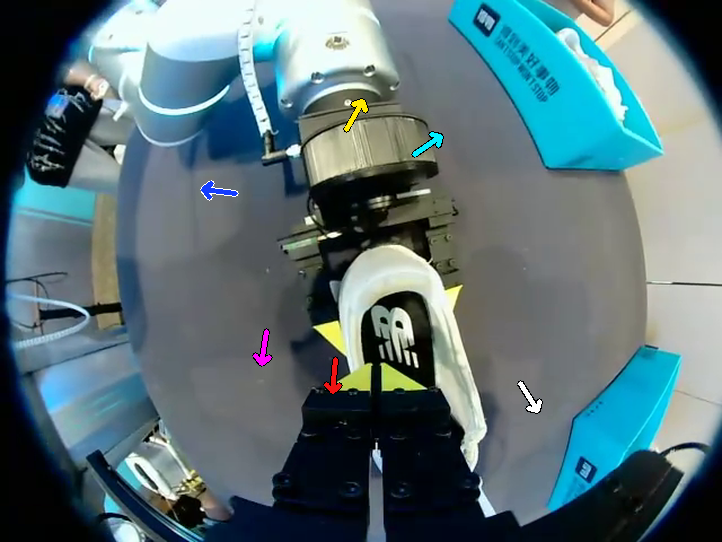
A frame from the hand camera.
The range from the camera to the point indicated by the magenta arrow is 21.4 cm.
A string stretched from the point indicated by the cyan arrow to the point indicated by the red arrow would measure 26.4 cm.
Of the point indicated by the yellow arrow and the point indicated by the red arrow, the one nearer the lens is the point indicated by the red arrow.
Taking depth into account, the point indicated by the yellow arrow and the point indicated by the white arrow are 40.2 cm apart.
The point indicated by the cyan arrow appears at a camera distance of 22.7 cm.
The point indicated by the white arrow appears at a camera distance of 24.1 cm.
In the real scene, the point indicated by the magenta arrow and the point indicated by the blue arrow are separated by 20.7 cm, point to point.
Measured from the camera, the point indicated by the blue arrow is 20.7 cm away.
